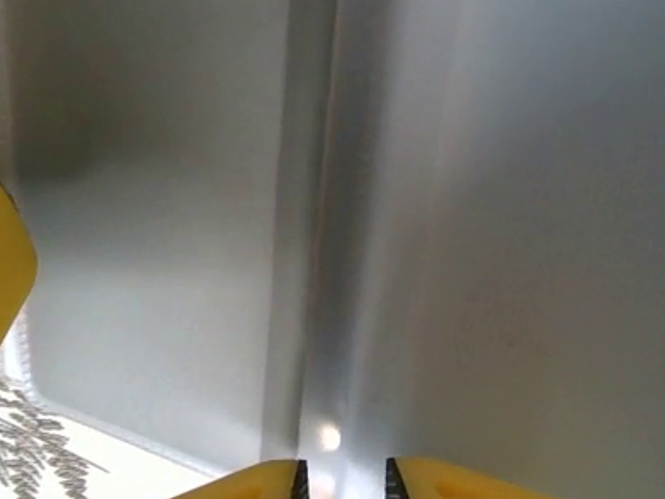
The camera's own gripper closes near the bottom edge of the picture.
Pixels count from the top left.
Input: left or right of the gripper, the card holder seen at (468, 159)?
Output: Right.
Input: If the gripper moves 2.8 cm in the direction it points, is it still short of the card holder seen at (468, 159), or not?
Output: No.
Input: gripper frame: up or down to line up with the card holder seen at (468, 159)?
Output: Up.
